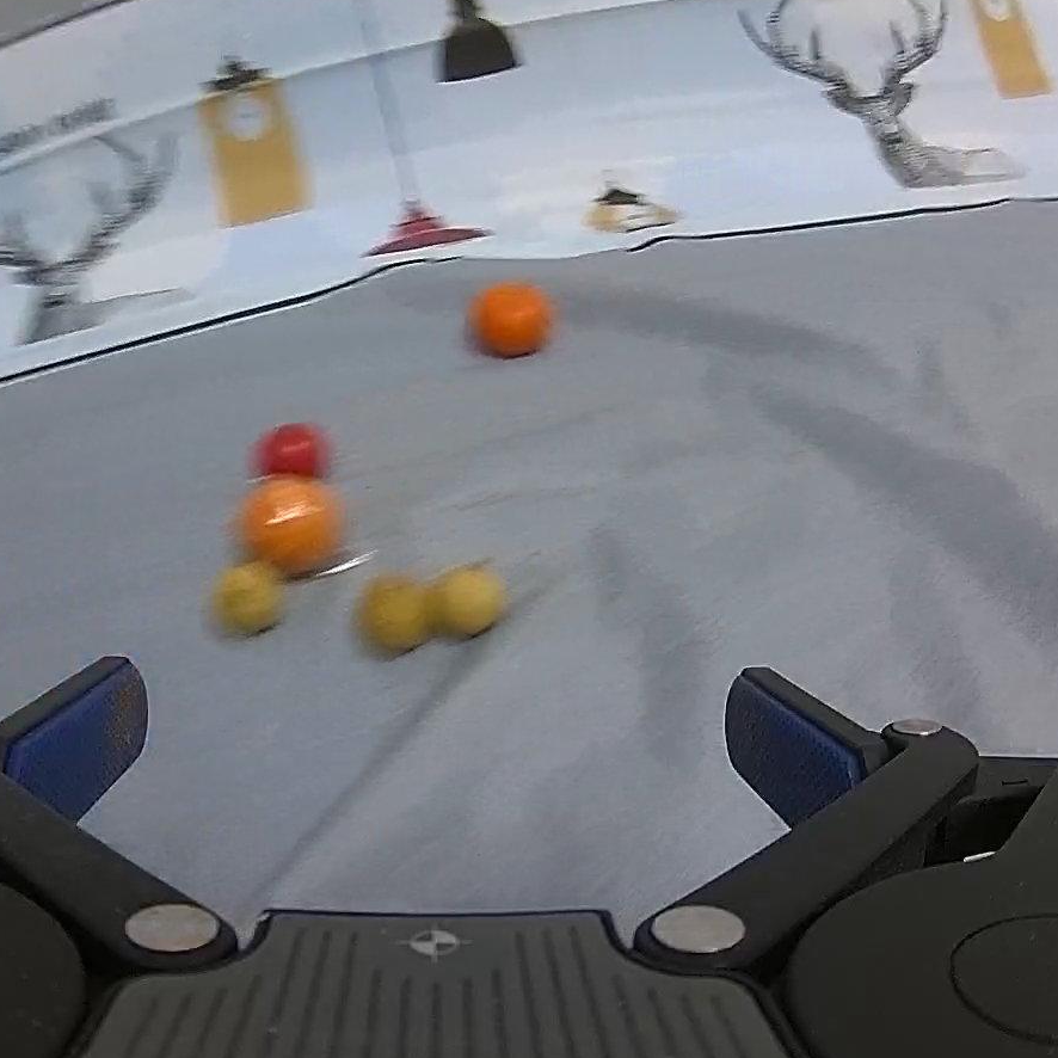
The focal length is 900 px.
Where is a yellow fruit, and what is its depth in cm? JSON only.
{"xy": [388, 615], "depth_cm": 31.1}
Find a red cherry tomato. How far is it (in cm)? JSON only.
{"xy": [296, 448], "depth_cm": 38.7}
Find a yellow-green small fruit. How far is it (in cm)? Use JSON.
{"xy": [468, 598], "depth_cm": 31.0}
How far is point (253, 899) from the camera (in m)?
0.240
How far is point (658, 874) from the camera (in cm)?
23.0
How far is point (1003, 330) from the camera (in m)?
0.403
